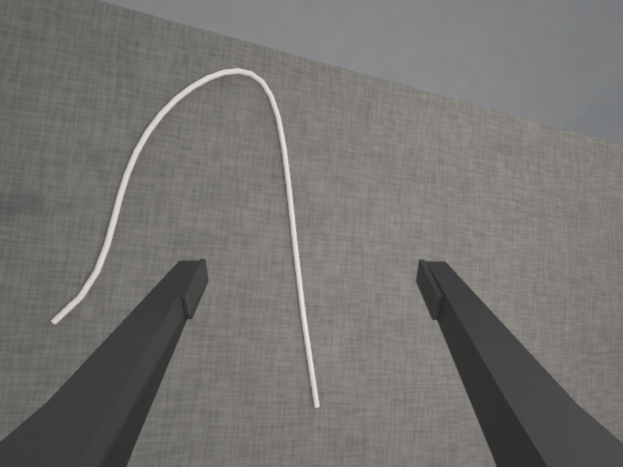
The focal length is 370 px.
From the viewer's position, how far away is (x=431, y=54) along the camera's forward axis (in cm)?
133.5

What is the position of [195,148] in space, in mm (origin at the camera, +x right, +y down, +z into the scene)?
(-91, -67, 294)

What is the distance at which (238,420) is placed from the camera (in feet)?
0.931

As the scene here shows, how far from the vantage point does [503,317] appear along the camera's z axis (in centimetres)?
37.2

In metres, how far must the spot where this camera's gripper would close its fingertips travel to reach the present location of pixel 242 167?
0.209

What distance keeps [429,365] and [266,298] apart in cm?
16.4

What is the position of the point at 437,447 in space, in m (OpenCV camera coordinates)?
(0.113, 0.191, 0.334)

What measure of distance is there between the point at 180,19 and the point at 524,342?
1157 millimetres

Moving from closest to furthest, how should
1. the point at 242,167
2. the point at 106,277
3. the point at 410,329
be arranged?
1. the point at 106,277
2. the point at 242,167
3. the point at 410,329

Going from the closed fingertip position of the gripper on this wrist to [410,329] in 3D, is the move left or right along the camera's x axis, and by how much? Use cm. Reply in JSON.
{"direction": "right", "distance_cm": 8.9}

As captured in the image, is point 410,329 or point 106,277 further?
point 410,329

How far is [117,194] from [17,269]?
0.262ft

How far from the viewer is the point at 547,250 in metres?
0.399

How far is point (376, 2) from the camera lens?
1283mm

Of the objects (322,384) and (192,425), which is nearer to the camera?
(192,425)

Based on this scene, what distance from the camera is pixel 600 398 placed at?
1.315 feet

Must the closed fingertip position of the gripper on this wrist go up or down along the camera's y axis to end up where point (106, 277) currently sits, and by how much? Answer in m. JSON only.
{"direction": "down", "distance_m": 0.020}

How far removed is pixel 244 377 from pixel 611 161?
18.90 inches

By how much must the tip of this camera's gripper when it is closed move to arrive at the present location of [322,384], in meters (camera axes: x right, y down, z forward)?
(0.009, 0.113, 0.193)

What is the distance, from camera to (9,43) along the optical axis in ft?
0.857

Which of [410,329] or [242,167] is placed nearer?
[242,167]

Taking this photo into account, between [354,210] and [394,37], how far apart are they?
119.0 centimetres

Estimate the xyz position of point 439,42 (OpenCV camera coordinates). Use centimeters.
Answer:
(46.3, -69.2, 135.2)

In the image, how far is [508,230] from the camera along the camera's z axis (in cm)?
38.5

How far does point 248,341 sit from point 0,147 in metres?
0.219

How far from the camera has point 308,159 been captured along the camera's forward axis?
323 mm

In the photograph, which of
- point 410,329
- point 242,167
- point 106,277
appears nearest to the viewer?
point 106,277
